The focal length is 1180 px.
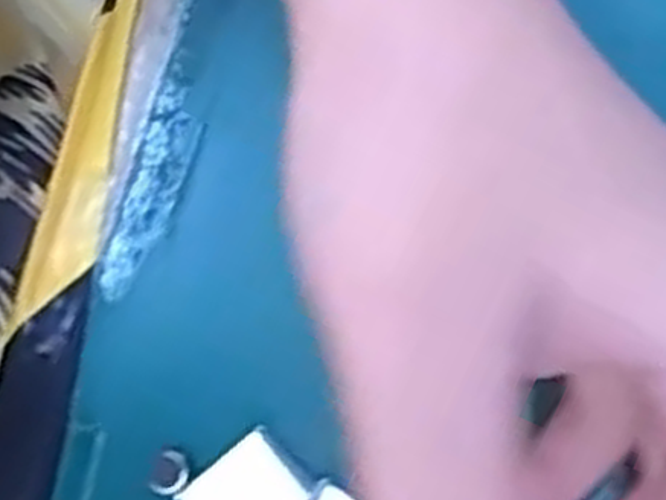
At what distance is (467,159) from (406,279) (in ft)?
0.060

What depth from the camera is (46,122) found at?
1.142ft

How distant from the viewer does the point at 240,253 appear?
26.4 centimetres

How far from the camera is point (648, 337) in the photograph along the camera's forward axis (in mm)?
157

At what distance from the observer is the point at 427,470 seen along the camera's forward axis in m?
0.144

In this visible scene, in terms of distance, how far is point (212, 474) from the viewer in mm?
244

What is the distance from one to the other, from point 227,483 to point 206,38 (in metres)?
0.097

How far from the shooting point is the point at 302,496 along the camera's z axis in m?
0.240

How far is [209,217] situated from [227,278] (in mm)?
15

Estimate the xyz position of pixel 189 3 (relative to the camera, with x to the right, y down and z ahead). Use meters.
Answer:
(-0.031, -0.055, 0.273)

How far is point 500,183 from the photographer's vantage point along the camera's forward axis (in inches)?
6.12

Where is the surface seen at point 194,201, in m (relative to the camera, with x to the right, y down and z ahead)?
(-0.029, -0.011, 0.267)

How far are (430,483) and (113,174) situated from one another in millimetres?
144

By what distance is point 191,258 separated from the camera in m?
0.265

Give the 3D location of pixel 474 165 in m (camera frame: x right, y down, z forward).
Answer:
(0.019, -0.011, 0.157)

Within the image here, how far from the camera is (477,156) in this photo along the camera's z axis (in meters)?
0.157
